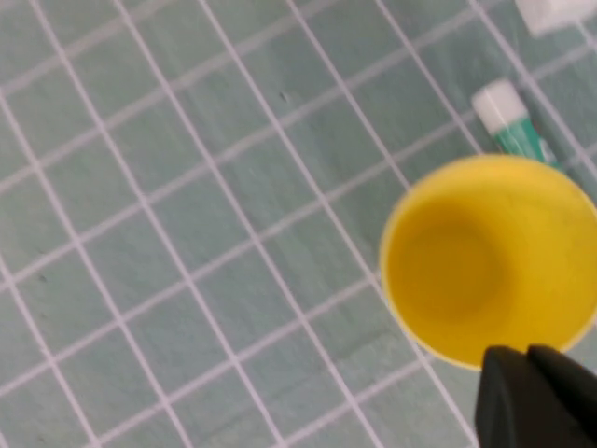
Depth of the surface at (336, 251) from the viewer, in cm? 29.3 cm
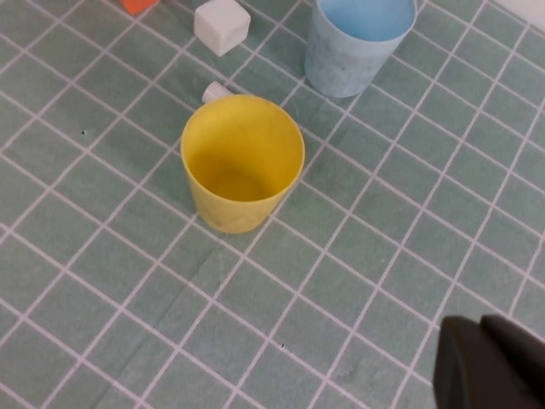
Depth of the surface at (212, 159) from the viewer, in cm? 39.3 cm
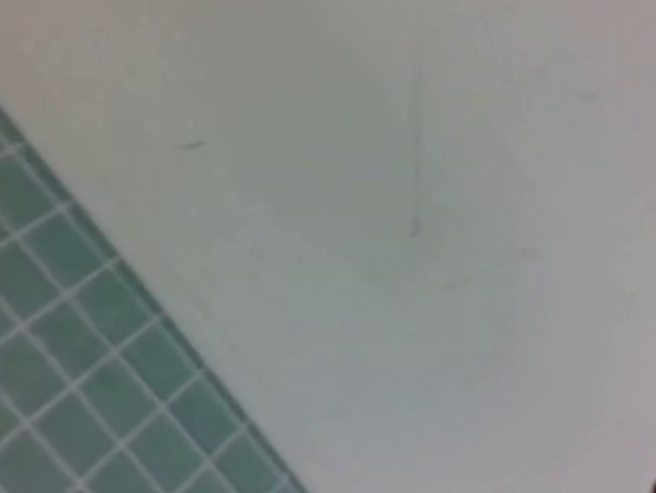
Depth of the surface at (431, 484) from the viewer, in cm? 64.0 cm
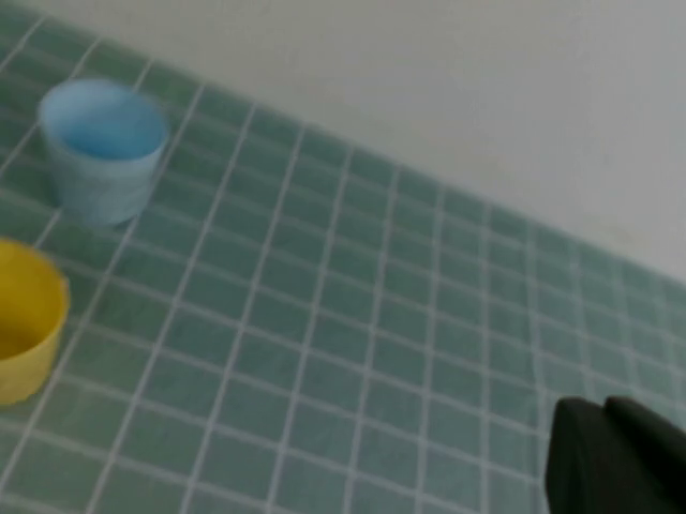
Depth of the surface at (547, 30) from the viewer, in cm? 53.9 cm
